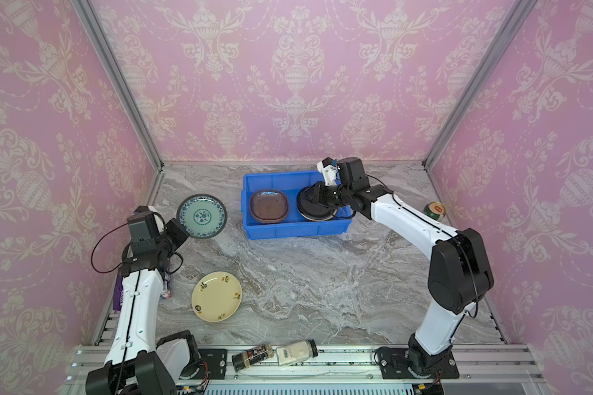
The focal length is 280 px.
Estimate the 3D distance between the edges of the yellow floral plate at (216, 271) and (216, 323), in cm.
15.3
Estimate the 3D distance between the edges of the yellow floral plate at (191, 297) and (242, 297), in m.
0.15
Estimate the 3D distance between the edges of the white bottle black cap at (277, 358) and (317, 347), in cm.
10.8
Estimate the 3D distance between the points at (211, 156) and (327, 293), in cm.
75.2
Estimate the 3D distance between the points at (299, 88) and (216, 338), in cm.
84.4
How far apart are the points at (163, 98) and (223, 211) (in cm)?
49.2
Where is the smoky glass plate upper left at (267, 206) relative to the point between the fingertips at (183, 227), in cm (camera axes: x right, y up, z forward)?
24.1, 5.1, 21.5
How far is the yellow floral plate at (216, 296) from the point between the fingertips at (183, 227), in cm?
23.6
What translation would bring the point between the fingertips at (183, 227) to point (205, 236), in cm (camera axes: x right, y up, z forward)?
6.5, -2.7, 0.6
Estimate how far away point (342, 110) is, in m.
1.07
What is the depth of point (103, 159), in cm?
90.1
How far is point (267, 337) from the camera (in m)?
0.80
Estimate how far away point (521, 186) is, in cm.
80.4
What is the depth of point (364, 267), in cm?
93.4
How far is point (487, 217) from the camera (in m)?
0.94
